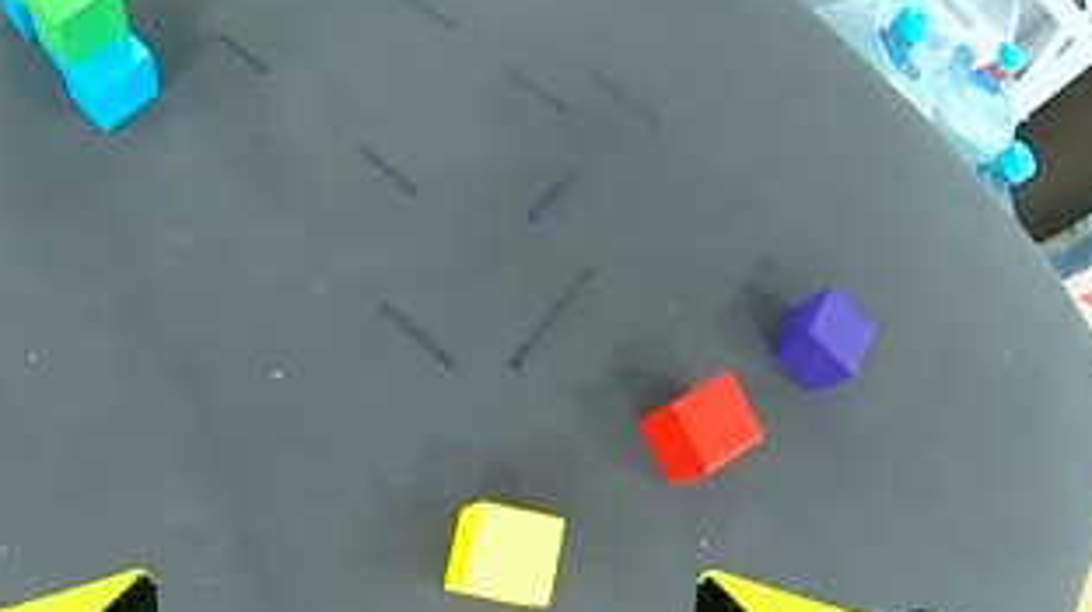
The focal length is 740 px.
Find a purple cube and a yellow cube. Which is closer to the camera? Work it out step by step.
Purple cube: at (824, 340), depth ≈ 28.2 cm
Yellow cube: at (505, 557), depth ≈ 23.1 cm
Depths: 23.1 < 28.2
Answer: yellow cube
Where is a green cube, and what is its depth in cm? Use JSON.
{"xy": [75, 8], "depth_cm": 23.4}
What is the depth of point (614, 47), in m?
0.353
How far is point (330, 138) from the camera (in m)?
0.303
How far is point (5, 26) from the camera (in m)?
0.292
